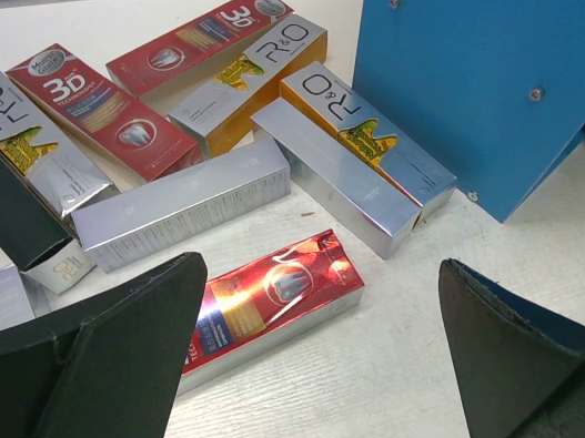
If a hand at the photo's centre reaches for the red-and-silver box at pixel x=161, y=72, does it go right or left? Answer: left
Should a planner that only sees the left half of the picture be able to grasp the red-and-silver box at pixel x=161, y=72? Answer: yes
